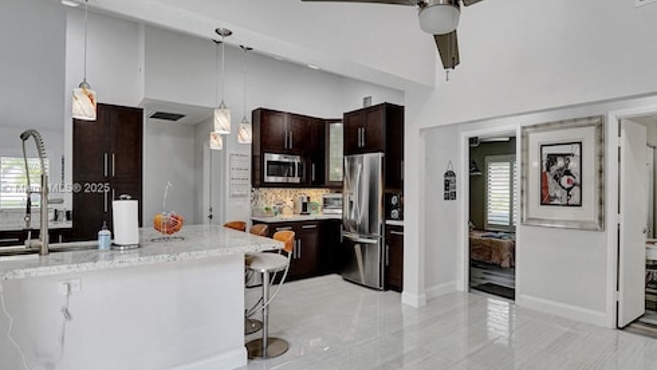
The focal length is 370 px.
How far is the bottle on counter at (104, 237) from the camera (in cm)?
256.2
